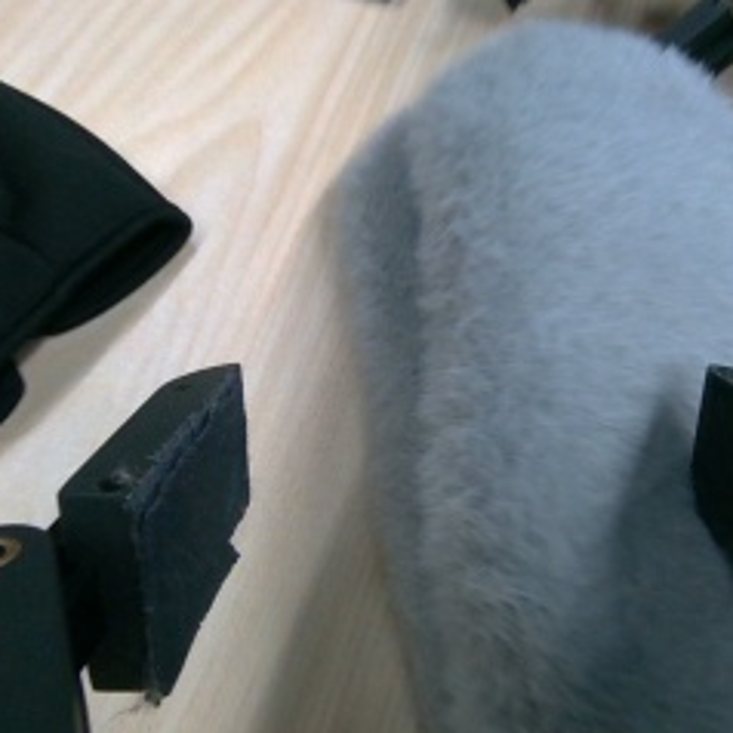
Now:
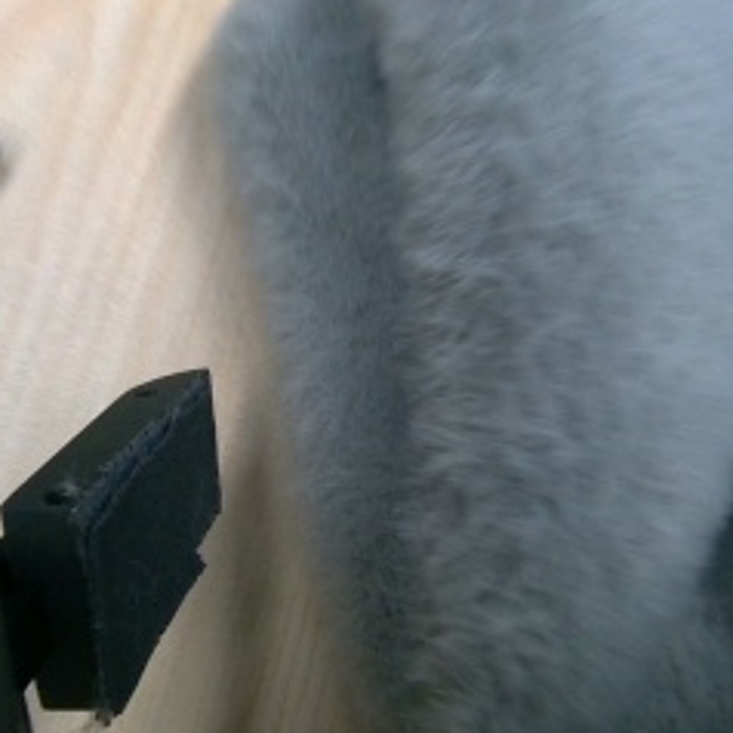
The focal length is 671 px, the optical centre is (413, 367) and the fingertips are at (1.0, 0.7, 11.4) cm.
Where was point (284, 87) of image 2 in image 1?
[384, 209]
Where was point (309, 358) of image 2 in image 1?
[385, 383]
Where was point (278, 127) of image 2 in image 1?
[378, 234]
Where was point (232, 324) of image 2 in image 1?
[338, 364]
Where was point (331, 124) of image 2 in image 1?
[420, 232]
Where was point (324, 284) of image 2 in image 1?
[399, 333]
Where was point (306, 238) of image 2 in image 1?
[389, 304]
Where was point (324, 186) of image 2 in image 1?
[404, 270]
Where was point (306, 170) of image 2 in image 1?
[393, 261]
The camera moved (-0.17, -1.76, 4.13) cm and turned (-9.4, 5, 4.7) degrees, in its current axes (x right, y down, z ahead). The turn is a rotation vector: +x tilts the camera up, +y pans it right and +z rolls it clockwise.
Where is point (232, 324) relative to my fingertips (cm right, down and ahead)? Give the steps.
Same point in image 1: (338, 364)
Lens distortion: small
Without the rotation = (338, 364) rotated by (9.4, -5, -4.7) degrees = (272, 261)
Parallax in y = 261 - 324 = -63 px
Pixels from centre = 261 - 367 = -106 px
Depth = (focal length * move down - pixels from centre * move ahead) / parallax = (671 * (-1.76) - (-106) * 4.13) / (-63) = (-1180.96 - (-437.78)) / (-63) = -743.18 / (-63) = 11.8 cm
Right of the camera = (x - centre x) * depth / focal length = (232 - 413) * 11.8 / 671 = -3.2 cm
Down from the camera = (y - centre y) * depth / focal length = (324 - 367) * 11.8 / 671 = -0.8 cm
Offset = (right, down, depth) - fingertips = (-3.2, -0.8, 11.8) - (1.0, 0.7, 11.4) = (-4.2, -1.5, 0.4) cm
Between the fingers? maybe
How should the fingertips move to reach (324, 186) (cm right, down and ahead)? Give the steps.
Same point in image 1: (404, 270)
Lens distortion: small
Without the rotation = (404, 270) rotated by (9.4, -5, -4.7) degrees = (331, 157)
Parallax in y = 157 - 186 = -29 px
Pixels from centre = 157 - 367 = -210 px
Depth = (focal length * move down - pixels from centre * move ahead) / parallax = (671 * (-1.76) - (-210) * 4.13) / (-29) = (-1180.96 - (-867.3)) / (-29) = -313.66 / (-29) = 10.8 cm
Right of the camera = (x - centre x) * depth / focal length = (324 - 413) * 10.8 / 671 = -1.4 cm
Down from the camera = (y - centre y) * depth / focal length = (186 - 367) * 10.8 / 671 = -2.9 cm
Offset = (right, down, depth) - fingertips = (-1.4, -2.9, 10.8) - (1.0, 0.7, 11.4) = (-2.4, -3.6, -0.6) cm
Between the fingers? no
